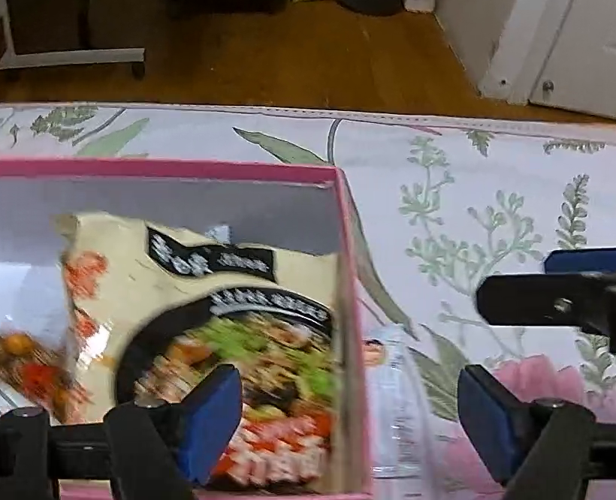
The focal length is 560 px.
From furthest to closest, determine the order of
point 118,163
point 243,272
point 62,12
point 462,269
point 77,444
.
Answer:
point 62,12 → point 462,269 → point 118,163 → point 243,272 → point 77,444

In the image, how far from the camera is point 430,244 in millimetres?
460

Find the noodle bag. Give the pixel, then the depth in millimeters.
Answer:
(217,307), 275 millimeters

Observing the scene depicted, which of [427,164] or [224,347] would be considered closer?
[224,347]

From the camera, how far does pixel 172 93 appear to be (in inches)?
50.23

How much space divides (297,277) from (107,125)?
12.44 inches

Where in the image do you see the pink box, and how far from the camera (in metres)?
(128, 173), 0.344 metres

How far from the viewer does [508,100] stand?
1432 millimetres

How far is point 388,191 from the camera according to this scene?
19.39 inches

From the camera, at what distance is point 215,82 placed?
52.16 inches

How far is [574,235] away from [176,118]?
1.326 ft

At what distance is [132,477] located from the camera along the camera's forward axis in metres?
0.08

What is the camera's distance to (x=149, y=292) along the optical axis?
0.848 feet

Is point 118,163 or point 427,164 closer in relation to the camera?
point 118,163

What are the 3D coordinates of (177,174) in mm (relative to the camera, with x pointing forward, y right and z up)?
(347, -83, 48)

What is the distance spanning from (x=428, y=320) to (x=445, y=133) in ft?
0.79

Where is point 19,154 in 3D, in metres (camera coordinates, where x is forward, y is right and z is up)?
(0.479, -0.275, 0.090)

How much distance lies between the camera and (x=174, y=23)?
1481 millimetres

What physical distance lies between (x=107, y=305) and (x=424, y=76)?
1.38 meters
